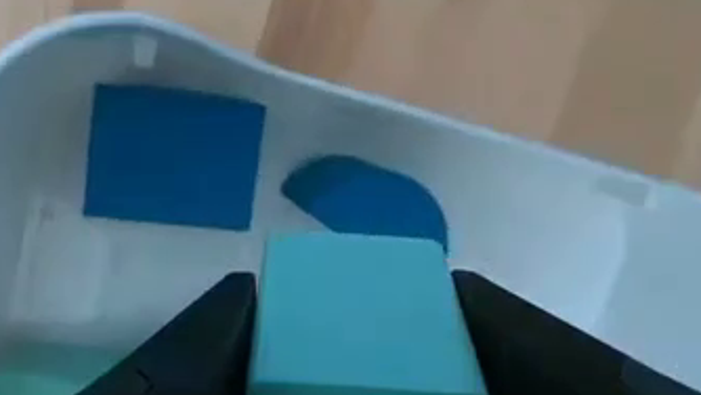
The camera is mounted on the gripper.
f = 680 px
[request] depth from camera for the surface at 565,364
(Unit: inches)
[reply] Around 2.9 inches.
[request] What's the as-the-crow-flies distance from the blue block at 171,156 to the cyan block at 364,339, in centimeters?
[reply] Close to 8.4 centimeters.
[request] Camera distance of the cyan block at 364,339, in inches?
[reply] About 3.5 inches from the camera.
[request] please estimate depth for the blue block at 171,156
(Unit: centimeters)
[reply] The depth is 15.4 centimeters.
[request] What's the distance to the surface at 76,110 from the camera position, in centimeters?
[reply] That's 16.3 centimeters.
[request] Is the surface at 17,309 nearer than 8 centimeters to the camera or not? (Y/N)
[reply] N
